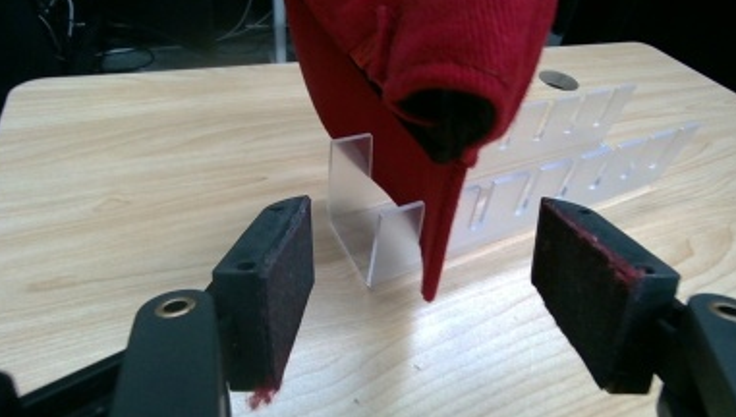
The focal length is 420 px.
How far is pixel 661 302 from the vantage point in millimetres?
68

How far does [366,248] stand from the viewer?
33.1cm

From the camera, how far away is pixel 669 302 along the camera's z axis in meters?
0.068

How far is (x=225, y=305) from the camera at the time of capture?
73mm

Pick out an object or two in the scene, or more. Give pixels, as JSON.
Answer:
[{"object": "cloth", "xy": [420, 60]}, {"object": "clear rack", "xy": [375, 224]}]

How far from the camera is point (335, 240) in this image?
347 millimetres
